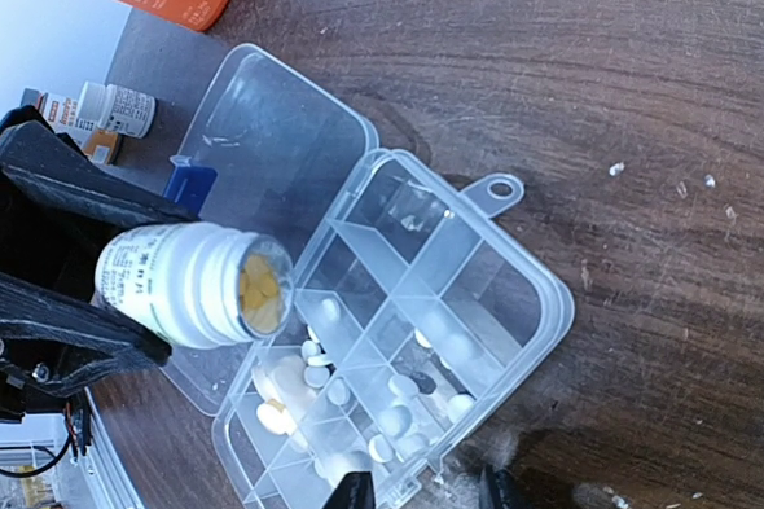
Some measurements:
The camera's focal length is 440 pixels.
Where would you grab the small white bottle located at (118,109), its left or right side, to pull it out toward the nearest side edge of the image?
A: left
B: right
A: left
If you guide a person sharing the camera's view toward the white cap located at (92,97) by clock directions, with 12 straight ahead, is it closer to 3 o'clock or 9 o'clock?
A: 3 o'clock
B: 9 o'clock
B: 9 o'clock
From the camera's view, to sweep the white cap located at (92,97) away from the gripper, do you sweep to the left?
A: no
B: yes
B: yes
